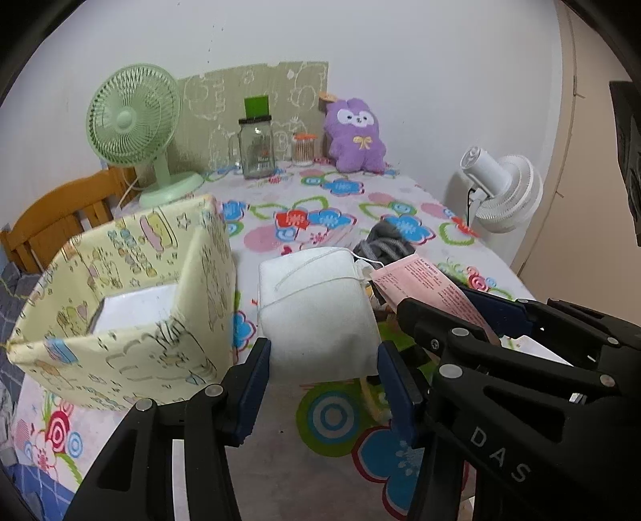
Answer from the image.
Direction check: does moving the yellow cartoon-print fabric box located at (120, 305) to the white soft pouch located at (316, 313) mean going left or right in the image?
[A] left [B] right
B
Does the white soft pouch located at (316, 313) measure over 4 inches across?
[A] Yes [B] No
B
Depth relative to the camera, the white soft pouch located at (316, 313) vs the yellow cartoon-print fabric box located at (120, 305): closer or farther?
[A] farther [B] closer
B
